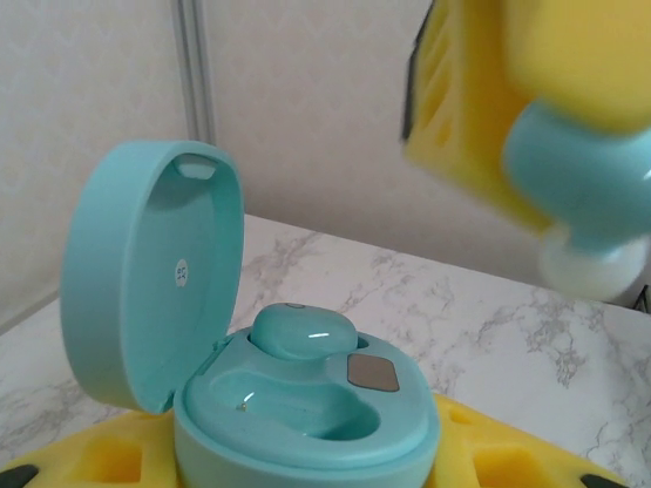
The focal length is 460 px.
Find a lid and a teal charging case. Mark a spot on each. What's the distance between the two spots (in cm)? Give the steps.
Lid: pixel (150, 272), depth ≈ 7.3 cm
Teal charging case: pixel (304, 452), depth ≈ 5.2 cm
Difference in the image plane ≈ 3.2 cm
Depth difference = 7.3 - 5.2 = 2.1 cm
Total distance = √(difference in the image plane² + depth difference²) = √(3.2² + 2.1²) = 3.8 cm
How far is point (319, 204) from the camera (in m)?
0.797
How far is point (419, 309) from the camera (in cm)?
58.5
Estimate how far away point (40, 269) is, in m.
0.608
